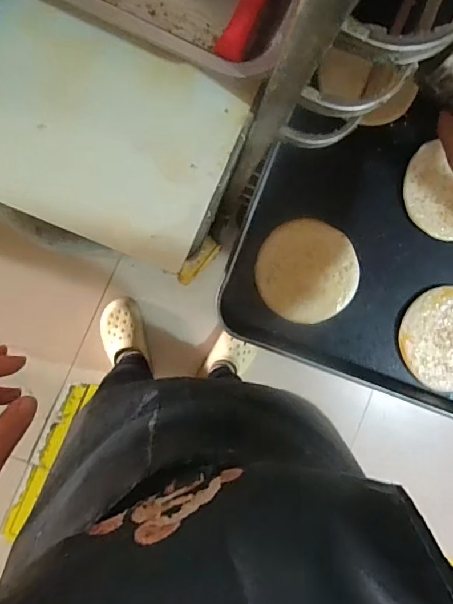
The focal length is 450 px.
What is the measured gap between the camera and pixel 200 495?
276 millimetres

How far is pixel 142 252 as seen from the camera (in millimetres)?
388

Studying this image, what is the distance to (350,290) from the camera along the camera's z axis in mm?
525

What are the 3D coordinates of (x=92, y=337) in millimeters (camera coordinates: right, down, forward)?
(-367, 82, 1275)

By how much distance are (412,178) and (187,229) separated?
0.989 feet

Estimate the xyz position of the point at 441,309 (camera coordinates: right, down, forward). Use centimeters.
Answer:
(26.0, 0.4, 53.1)

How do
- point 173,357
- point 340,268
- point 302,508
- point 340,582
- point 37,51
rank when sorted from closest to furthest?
point 340,582 < point 302,508 < point 37,51 < point 340,268 < point 173,357

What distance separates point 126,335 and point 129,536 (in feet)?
3.114

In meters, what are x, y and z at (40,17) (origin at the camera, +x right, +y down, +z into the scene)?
(-0.158, -0.243, 0.358)

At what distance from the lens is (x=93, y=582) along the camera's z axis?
0.235 m

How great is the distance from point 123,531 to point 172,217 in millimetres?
234

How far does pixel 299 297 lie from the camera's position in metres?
0.516

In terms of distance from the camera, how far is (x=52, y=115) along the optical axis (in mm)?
375

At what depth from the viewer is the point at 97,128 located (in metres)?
0.383

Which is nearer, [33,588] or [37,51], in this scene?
[33,588]

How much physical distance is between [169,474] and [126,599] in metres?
0.102

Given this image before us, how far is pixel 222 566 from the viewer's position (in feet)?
0.731

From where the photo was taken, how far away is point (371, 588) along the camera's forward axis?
0.642 ft

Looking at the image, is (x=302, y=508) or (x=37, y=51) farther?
(x=37, y=51)

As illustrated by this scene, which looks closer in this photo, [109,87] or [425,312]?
[109,87]

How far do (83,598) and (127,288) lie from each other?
1014 mm

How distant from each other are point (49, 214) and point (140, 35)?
0.162 m

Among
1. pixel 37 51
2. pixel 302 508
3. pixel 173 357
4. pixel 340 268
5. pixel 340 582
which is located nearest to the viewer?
pixel 340 582
